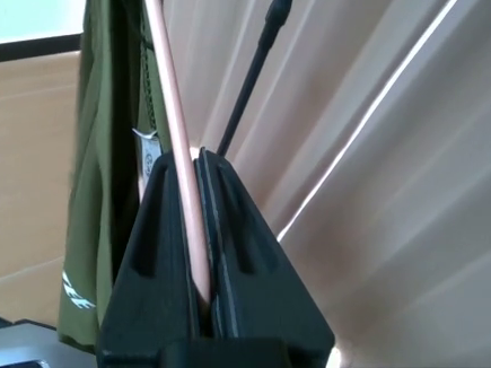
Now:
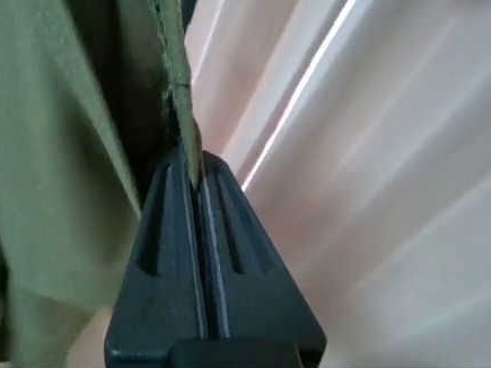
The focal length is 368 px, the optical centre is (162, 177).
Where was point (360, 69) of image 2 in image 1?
[433, 93]
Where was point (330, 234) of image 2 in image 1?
[394, 244]
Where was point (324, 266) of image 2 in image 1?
[387, 274]
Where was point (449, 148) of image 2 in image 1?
out of view
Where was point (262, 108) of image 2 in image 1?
[334, 122]
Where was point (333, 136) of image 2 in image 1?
[403, 152]
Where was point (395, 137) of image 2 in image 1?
[466, 157]
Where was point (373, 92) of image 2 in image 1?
[445, 114]
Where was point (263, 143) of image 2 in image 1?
[333, 154]
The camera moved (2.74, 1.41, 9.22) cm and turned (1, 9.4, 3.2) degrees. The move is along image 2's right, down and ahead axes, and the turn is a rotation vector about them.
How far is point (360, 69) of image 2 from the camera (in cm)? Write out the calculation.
In image 1: (433, 93)
Lens distortion: too large to triangulate
Depth by eye ≈ 50.3 cm
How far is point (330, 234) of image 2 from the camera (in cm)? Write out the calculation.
In image 1: (394, 244)
Lens distortion: small
Corrected for the turn = (394, 244) rotated by (-1, -9.4, -3.2) degrees = (321, 234)
Shift in x = 321 − 330 = -9 px, too small to triangulate
Depth by eye ≈ 66.8 cm
